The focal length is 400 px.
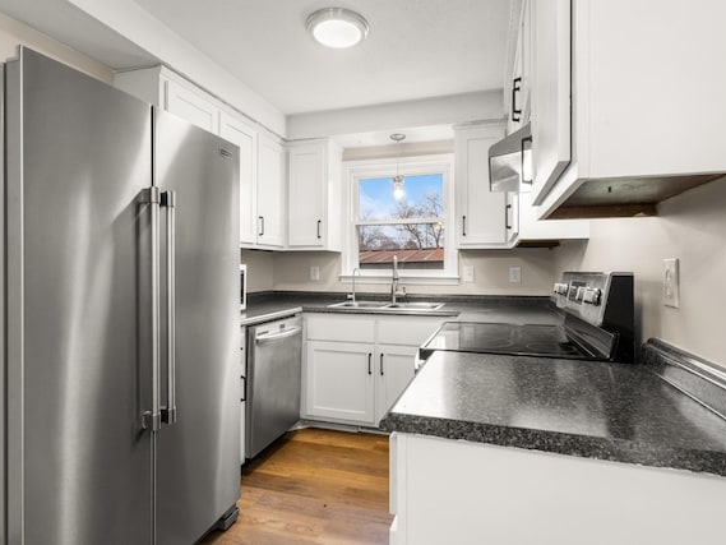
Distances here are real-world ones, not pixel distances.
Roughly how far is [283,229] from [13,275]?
2.34 meters

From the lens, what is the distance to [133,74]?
7.09 feet

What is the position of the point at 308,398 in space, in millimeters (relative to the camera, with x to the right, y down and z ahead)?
(-396, 919, 2926)

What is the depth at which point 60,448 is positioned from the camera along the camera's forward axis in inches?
42.7

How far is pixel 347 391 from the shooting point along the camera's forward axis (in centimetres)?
285

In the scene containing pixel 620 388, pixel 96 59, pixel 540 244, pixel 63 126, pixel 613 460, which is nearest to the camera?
pixel 613 460

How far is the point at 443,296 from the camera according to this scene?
320 centimetres

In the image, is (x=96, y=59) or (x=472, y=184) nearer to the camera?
(x=96, y=59)

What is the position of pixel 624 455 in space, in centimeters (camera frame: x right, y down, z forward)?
(41, 28, 61)

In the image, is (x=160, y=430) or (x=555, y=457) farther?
(x=160, y=430)

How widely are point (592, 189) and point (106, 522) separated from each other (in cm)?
160

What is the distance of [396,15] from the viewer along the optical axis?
1.97 metres

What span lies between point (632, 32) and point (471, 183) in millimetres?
2329

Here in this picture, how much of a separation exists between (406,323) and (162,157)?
1.80 meters

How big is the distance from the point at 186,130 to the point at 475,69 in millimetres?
1831

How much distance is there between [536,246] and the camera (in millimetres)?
2807

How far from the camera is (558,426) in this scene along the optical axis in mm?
670

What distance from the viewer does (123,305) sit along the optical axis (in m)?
1.27

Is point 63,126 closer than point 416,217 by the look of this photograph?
Yes

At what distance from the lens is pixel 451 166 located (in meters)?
3.35

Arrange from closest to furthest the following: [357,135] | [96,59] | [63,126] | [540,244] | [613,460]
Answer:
[613,460], [63,126], [96,59], [540,244], [357,135]

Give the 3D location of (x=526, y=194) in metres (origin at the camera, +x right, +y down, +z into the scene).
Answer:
(0.82, -0.39, 1.99)

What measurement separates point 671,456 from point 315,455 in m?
2.28
